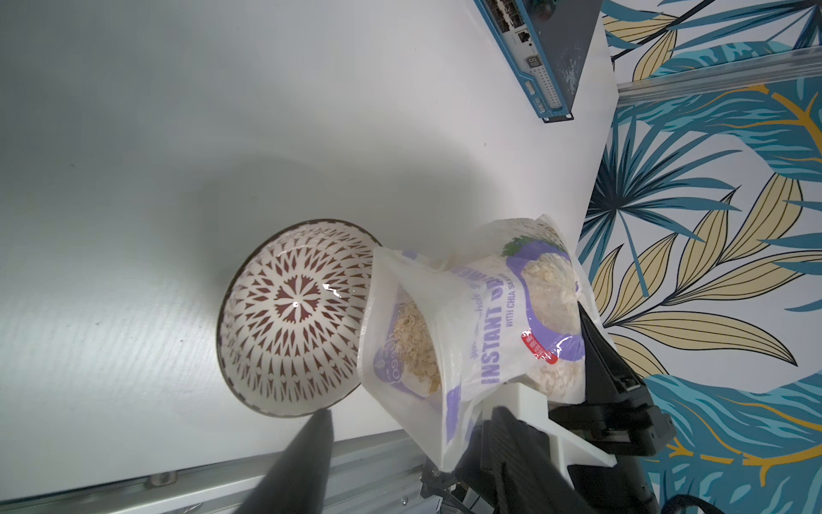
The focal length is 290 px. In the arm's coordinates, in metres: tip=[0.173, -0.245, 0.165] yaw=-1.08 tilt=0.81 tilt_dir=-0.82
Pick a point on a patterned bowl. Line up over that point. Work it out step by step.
Patterned bowl: at (292, 309)
Where the gripper would land: (262, 296)
Offset right in the image ≈ 0.020 m
Offset up in the image ≈ -0.016 m
Image right, in the arm's axes = (cos(yaw), sin(yaw)) = (cos(-1.08), sin(-1.08)) = (0.471, -0.882)
Image up, in the arm's axes = (-sin(yaw), cos(yaw)) = (0.882, 0.471)
Move = offset right × image right + offset up × image up = 0.020 × (0.471, -0.882) + (-0.016) × (0.882, 0.471) = (-0.005, -0.025) m
New position = tip + move = (0.173, -0.245) + (-0.005, -0.025) = (0.168, -0.270) m
Length of the move = √((-0.005)² + (-0.025)²) = 0.025 m
Lined up already (within 0.02 m)? 0.025 ≥ 0.02, so no
